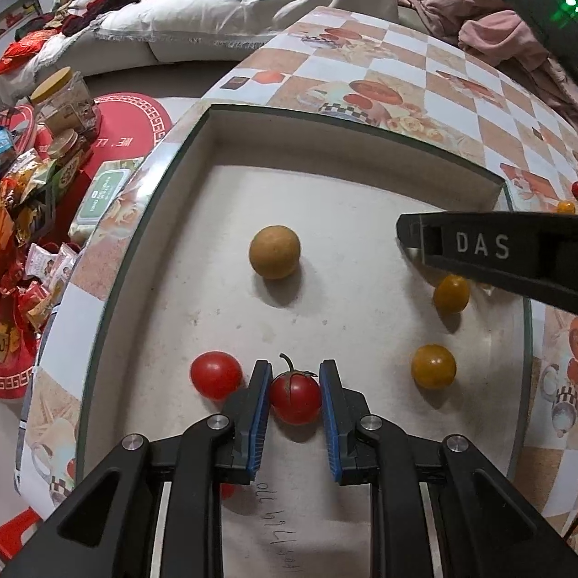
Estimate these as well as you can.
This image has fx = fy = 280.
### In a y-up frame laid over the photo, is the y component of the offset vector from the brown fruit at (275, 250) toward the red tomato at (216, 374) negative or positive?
Negative

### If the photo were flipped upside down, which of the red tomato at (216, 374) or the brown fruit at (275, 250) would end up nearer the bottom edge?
The brown fruit

